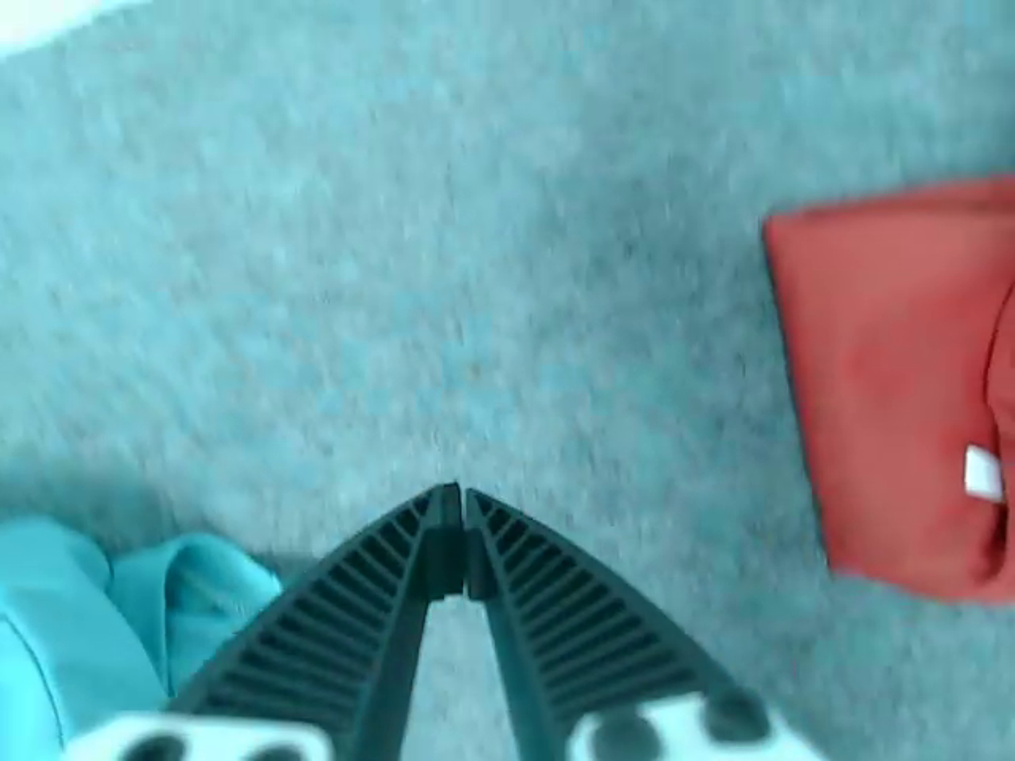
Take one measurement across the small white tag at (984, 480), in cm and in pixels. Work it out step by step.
Real size ~ 1.8 cm
Edge pixels: (984, 449), (984, 498)
Apparent size = 498 - 449 = 49 px
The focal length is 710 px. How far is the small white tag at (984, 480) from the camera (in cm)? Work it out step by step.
Distance = focal length * real size / apparent size = 710 * 1.8 / 49 = 26.1 cm
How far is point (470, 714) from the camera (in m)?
0.283
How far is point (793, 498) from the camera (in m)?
0.278
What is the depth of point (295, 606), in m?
0.097
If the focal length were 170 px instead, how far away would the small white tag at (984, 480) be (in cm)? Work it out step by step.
Distance = focal length * real size / apparent size = 170 * 1.8 / 49 = 6.2 cm
